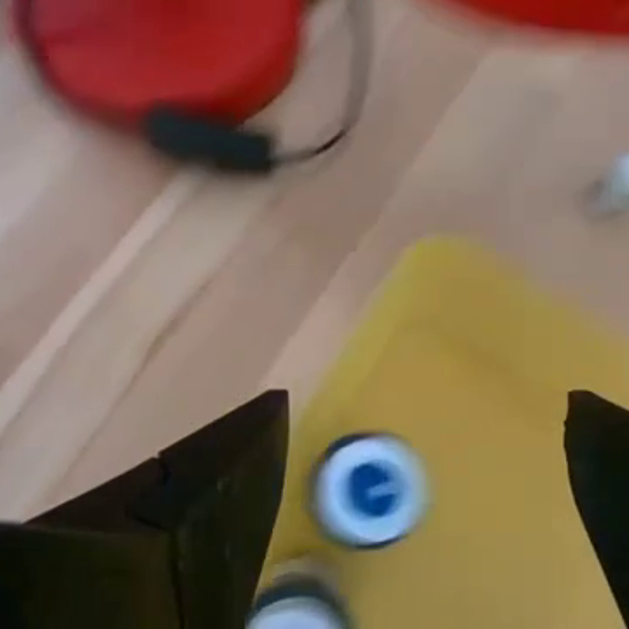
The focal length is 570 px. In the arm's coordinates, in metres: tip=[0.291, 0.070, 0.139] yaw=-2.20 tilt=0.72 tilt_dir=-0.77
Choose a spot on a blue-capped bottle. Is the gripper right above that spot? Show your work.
Blue-capped bottle: pixel (369, 490)
Going straight down, the gripper lands at: (378, 451)
Error right in the image: about -0.002 m
Error up in the image: about -0.010 m
Image right, in the arm's axes = (cos(yaw), sin(yaw)) = (cos(-2.20), sin(-2.20)) = (-0.589, -0.808)
Image up, in the arm's axes = (-sin(yaw), cos(yaw)) = (0.808, -0.589)
Move = error right * image right + error up * image up = -0.002 * (-0.589, -0.808) + (-0.010) * (0.808, -0.589) = (-0.007, 0.008) m
Goal = tip + move = (0.291, 0.070) + (-0.007, 0.008) = (0.284, 0.078) m
Length of the move = sqrt((-0.007)^2 + 0.008^2) = 0.011 m
Lined up (within 0.02 m)? 0.011 < 0.02, so yes
